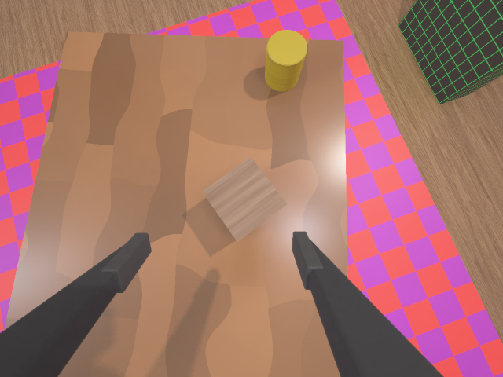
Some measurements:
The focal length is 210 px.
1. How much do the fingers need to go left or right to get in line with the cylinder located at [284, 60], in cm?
right by 4.8 cm
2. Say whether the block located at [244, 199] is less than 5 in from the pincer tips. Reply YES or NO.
YES
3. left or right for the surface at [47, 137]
left
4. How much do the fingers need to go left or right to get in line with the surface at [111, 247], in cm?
left by 11.9 cm
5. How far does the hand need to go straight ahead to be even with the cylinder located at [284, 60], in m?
0.123 m
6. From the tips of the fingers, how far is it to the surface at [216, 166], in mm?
120 mm
